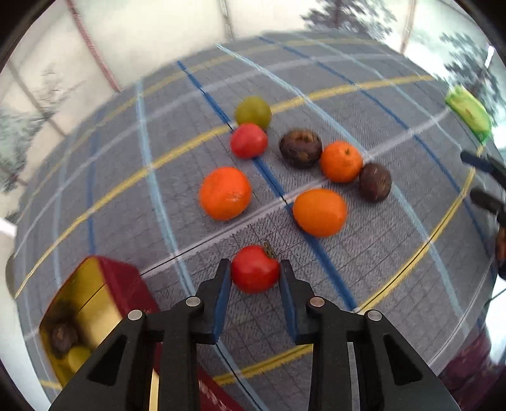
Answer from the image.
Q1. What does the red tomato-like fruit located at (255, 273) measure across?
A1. 2.9 cm

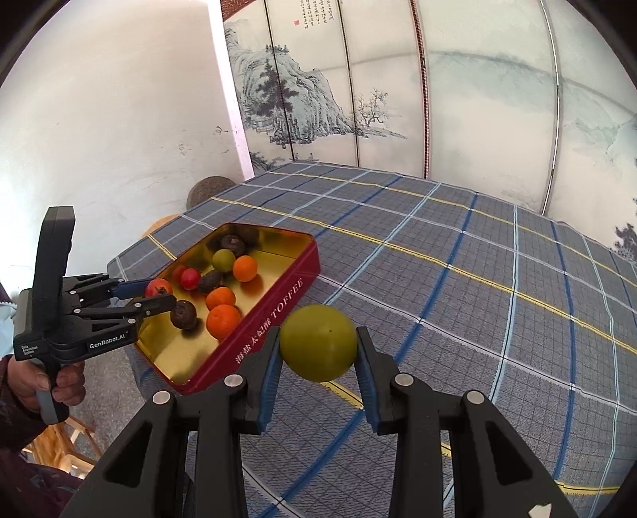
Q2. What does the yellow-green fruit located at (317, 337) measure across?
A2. 3.5 cm

